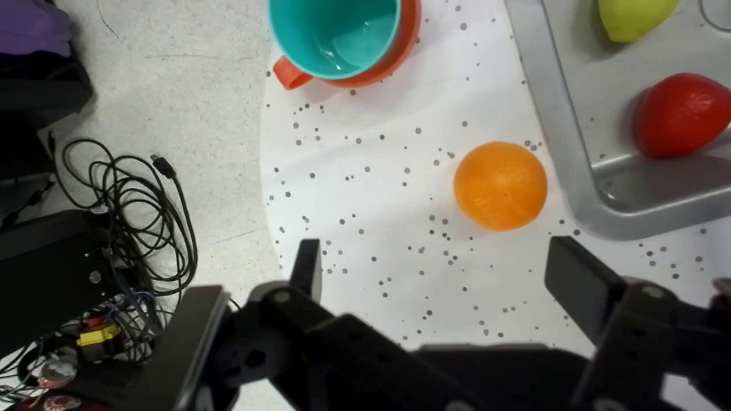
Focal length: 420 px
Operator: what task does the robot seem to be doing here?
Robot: Picking up toy food
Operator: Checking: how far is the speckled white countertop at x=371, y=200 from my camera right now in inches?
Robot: 9.5
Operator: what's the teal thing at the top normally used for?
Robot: It's a cup, normally used for holding drinks.
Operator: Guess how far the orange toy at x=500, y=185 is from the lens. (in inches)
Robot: 7.2
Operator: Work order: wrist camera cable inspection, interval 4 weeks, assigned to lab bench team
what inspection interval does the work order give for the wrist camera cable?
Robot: 4 weeks
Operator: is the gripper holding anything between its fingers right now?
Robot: No, nothing is gripped.
